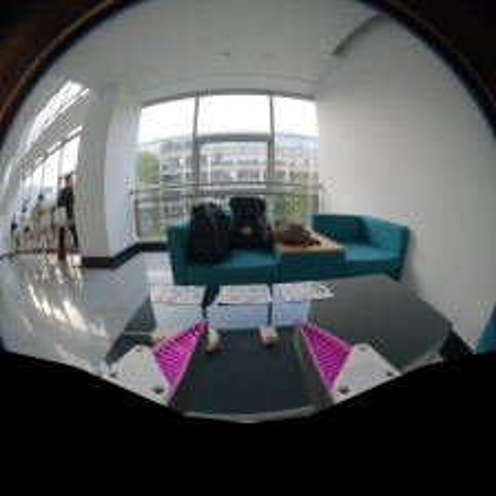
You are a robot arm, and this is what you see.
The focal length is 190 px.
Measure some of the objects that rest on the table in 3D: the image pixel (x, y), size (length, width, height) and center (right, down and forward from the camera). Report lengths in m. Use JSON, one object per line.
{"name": "pink object", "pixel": [269, 335], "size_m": [0.046, 0.043, 0.028], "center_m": [0.058, 0.250, 0.509]}

